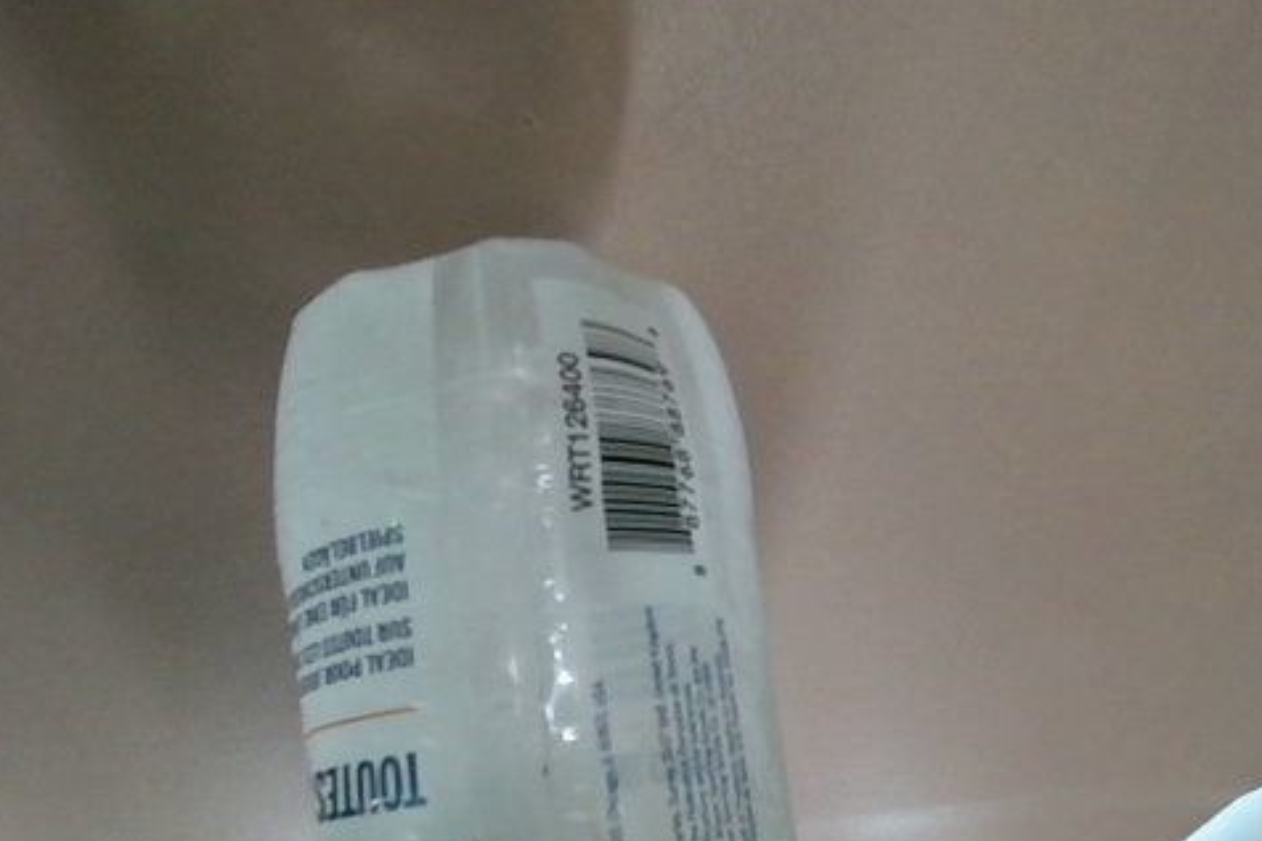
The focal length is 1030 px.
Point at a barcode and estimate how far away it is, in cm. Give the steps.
Position in the image: (640, 425)
Endpoints: (627, 333), (652, 549)
Size in pixels = sqrt((652 - 627)^2 + (549 - 333)^2) = 217 px
Actual size: about 3.1 cm
Depth = focal length * actual size / size in pixels = 1030 * 3.1 / 217 = 14.7 cm
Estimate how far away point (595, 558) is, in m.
0.130
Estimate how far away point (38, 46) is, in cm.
16.7
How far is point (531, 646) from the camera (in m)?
0.125
